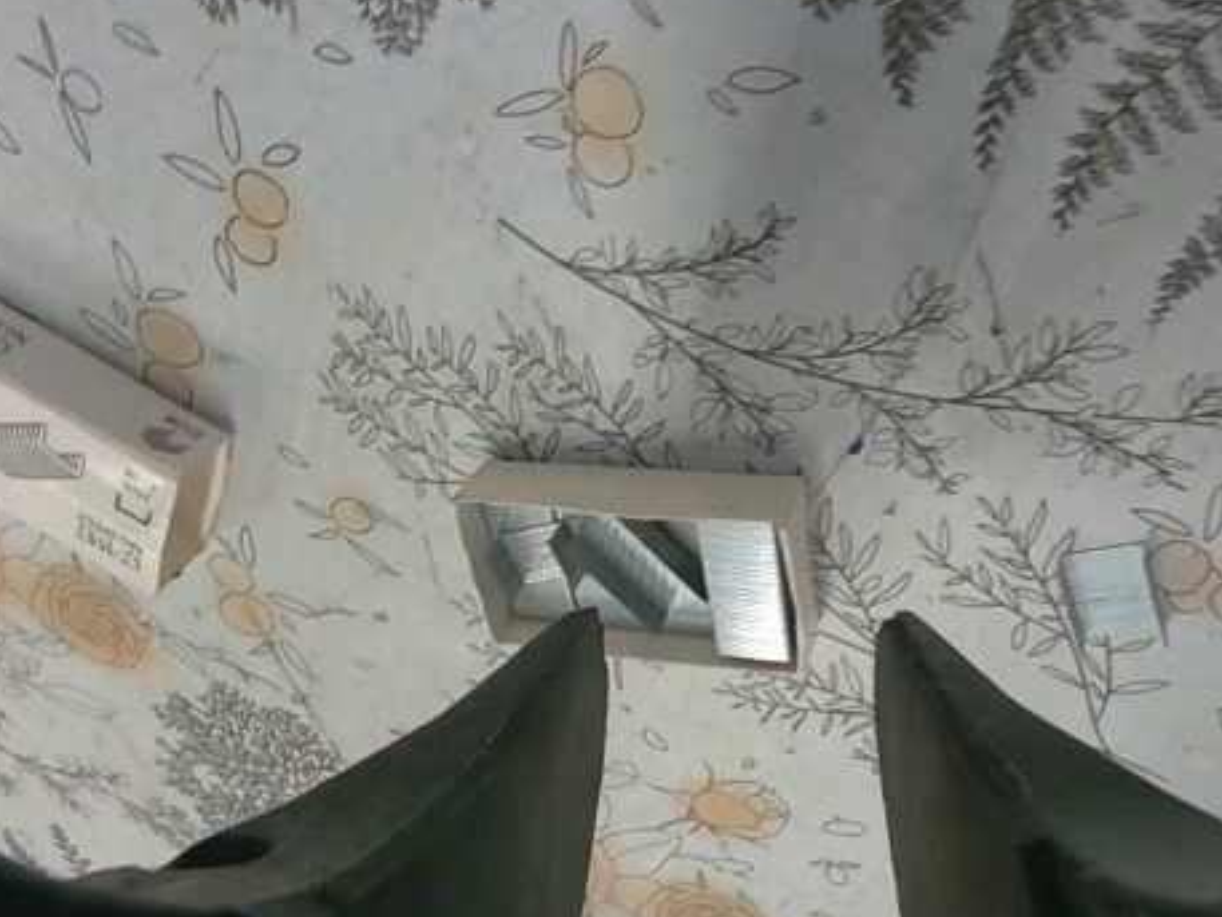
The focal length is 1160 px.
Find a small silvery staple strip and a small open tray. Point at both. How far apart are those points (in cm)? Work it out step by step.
Small silvery staple strip: at (1113, 594), depth ≈ 17.6 cm
Small open tray: at (637, 570), depth ≈ 18.6 cm
Gap across the image ≈ 7.3 cm
Depth gap = 18.6 - 17.6 = 1.0 cm
Total distance = sqrt(gap across the image^2 + depth gap^2) = sqrt(7.3^2 + 1.0^2) = 7.4 cm
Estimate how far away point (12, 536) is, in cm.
23.9
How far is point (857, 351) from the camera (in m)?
0.17
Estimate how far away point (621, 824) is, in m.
0.24
